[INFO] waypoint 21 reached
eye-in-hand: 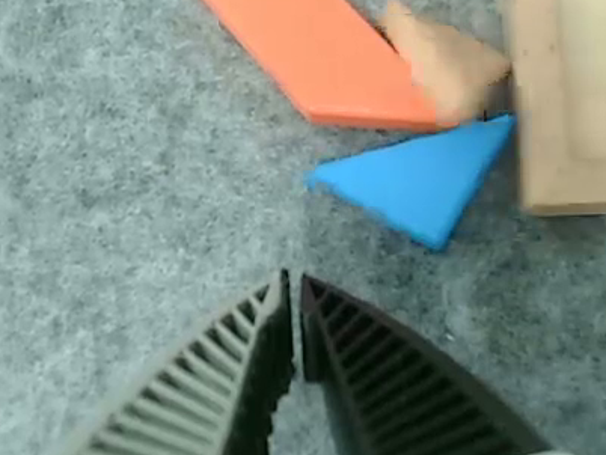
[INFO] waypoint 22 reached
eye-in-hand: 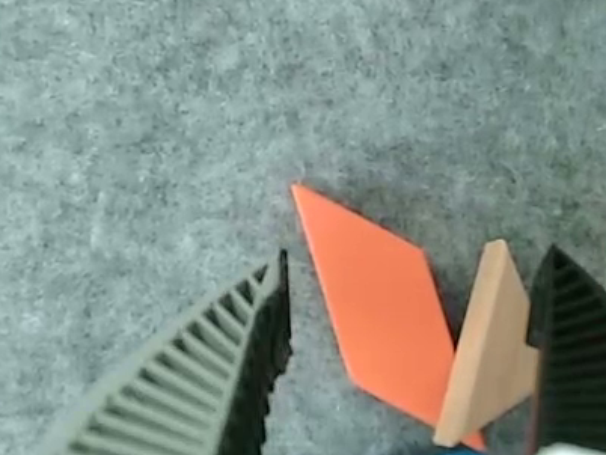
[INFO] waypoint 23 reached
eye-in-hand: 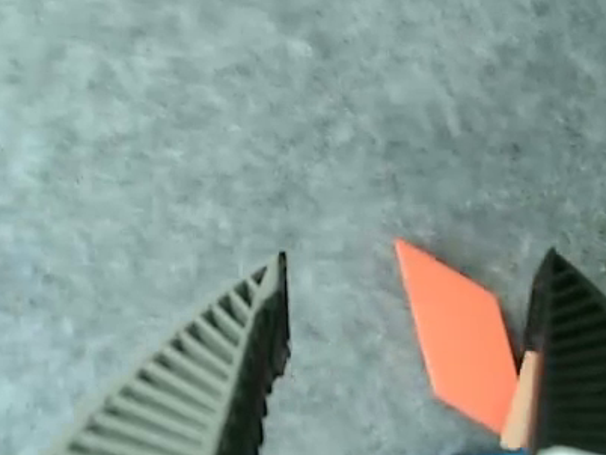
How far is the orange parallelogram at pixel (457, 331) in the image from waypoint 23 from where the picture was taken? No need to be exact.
200 mm
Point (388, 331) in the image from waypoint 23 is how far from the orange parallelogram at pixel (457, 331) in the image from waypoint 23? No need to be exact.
22 mm
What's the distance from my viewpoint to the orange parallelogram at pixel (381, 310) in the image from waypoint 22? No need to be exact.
157 mm
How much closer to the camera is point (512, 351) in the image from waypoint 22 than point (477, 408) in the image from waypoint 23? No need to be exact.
43 mm
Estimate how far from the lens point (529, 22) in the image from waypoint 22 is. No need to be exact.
167 mm
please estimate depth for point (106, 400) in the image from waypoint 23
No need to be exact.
96 mm
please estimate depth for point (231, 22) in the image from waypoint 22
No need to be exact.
171 mm
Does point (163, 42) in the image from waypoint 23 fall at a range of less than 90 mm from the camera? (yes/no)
No
